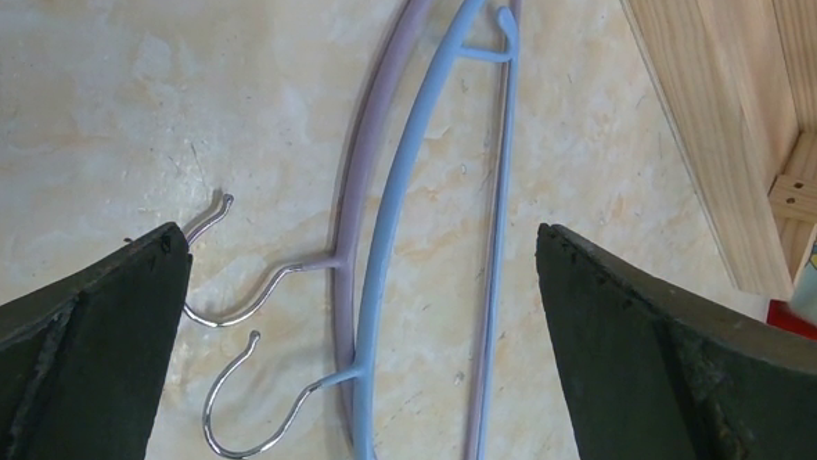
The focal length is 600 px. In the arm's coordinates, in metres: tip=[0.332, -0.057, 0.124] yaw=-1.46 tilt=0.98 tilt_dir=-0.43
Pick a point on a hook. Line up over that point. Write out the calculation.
Hook: at (345, 376)
Going straight down, the gripper lands at: (189, 192)
Gap right in the image ≈ 0.072 m
Gap up in the image ≈ -0.092 m
Image right, in the arm's axes = (cos(yaw), sin(yaw)) = (cos(-1.46), sin(-1.46)) = (0.111, -0.994)
Image up, in the arm's axes = (-sin(yaw), cos(yaw)) = (0.994, 0.111)
Move = gap right * image right + gap up * image up = 0.072 * (0.111, -0.994) + (-0.092) * (0.994, 0.111) = (-0.083, -0.082) m
Target = tip + move = (0.332, -0.057) + (-0.083, -0.082) = (0.249, -0.139) m
Length of the move = sqrt((-0.083)^2 + (-0.082)^2) = 0.117 m
Lined up before the move (within 0.02 m)? 0.117 >= 0.02, so no
